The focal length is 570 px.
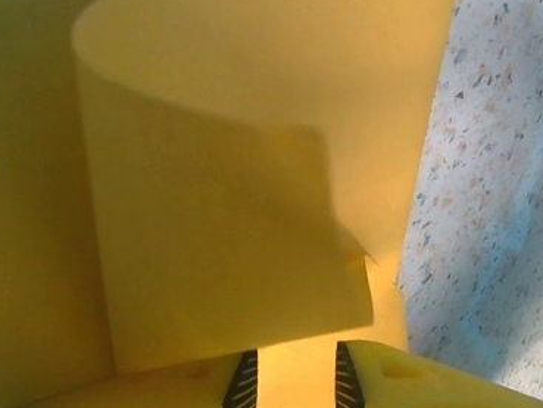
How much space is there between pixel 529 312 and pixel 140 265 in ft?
0.506

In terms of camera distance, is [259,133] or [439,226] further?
[439,226]

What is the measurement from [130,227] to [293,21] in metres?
0.031

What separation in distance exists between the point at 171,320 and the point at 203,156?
22 mm

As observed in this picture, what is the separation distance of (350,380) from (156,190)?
0.123 feet

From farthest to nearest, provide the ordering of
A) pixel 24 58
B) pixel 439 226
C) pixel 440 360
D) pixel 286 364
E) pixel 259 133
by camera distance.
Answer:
pixel 440 360 → pixel 439 226 → pixel 286 364 → pixel 259 133 → pixel 24 58

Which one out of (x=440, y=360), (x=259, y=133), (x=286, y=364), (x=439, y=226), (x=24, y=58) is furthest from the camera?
(x=440, y=360)

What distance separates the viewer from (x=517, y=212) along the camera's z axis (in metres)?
0.145

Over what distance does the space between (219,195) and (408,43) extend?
0.037 m

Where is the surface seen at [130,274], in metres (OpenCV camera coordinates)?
(-0.017, 0.008, 0.069)

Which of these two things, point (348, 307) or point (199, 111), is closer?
point (199, 111)

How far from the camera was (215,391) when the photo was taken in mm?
74

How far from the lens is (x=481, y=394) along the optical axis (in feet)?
0.235

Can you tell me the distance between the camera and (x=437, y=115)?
10.3 centimetres

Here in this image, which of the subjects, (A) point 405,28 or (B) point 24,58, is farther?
(A) point 405,28

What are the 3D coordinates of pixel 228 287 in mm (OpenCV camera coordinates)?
(-6, 11, 79)

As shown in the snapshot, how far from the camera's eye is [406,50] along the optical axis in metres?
0.083

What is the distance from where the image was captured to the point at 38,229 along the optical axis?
0.060 m

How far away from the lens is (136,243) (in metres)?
0.068

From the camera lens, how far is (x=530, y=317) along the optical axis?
7.33 inches

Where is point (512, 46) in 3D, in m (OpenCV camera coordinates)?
(0.048, -0.031, 0.110)

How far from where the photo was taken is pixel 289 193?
79 mm
